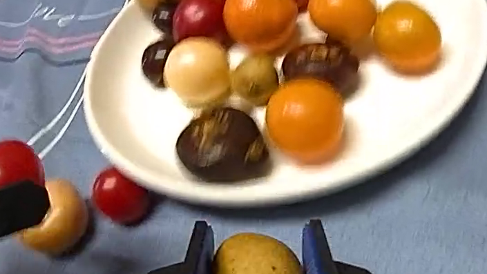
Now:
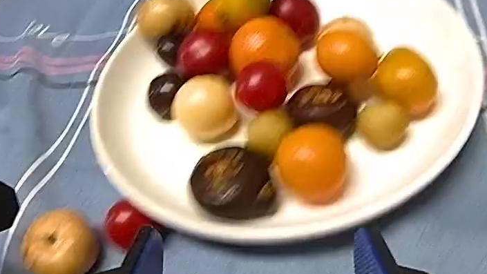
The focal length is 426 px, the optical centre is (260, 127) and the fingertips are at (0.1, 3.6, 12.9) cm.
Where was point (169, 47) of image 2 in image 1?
[165, 15]
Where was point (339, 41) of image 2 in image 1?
out of view
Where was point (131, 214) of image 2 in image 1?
[117, 180]
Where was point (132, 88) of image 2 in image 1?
[129, 58]
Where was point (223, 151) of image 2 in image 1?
[211, 112]
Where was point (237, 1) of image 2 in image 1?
out of view
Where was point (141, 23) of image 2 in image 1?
out of view
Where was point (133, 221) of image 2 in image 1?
[120, 187]
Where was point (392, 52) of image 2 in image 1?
[392, 5]
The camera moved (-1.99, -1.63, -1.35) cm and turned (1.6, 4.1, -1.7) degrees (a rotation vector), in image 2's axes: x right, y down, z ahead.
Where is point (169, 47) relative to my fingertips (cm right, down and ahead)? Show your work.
In image 1: (165, 15)
Lens distortion: too large to triangulate
Depth ≈ 30.2 cm
Right of the camera ≈ -6.7 cm
Down from the camera ≈ -5.9 cm
Offset = (right, down, depth) − fingertips = (-6.7, -5.9, 30.2) − (0.1, 3.6, 12.9) = (-6.8, -9.5, 17.3) cm
Is that point where the fingertips would close? no
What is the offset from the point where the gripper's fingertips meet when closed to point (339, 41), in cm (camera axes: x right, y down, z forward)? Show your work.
In image 1: out of view, so can't triangulate
Depth ≈ 24.1 cm
Right of the camera ≈ 4.6 cm
Down from the camera ≈ -5.0 cm
Offset = (right, down, depth) − fingertips = (4.6, -5.0, 24.1) − (0.1, 3.6, 12.9) = (4.5, -8.6, 11.2) cm
Is that point where the fingertips would close? no
